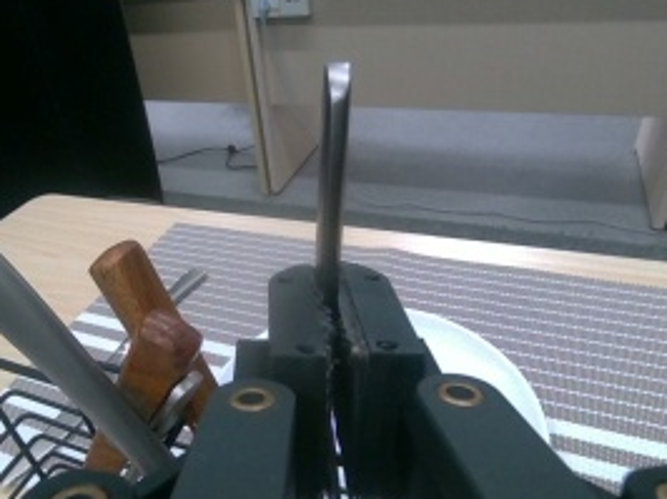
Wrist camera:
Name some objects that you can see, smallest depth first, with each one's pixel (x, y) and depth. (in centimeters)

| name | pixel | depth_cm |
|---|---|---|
| brown wooden handle utensil | [164, 349] | 13.4 |
| white plate | [460, 349] | 36.2 |

